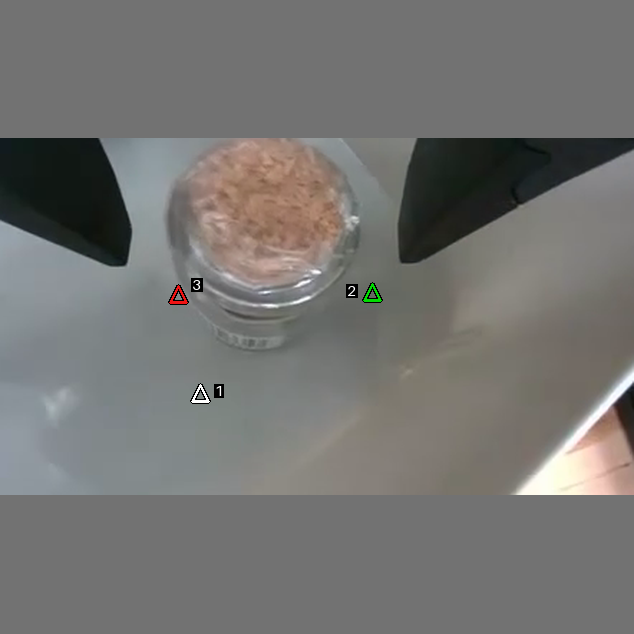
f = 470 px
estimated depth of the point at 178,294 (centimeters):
14.1
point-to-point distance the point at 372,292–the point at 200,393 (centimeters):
6.3
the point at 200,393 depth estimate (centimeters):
13.5
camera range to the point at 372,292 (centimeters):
15.3
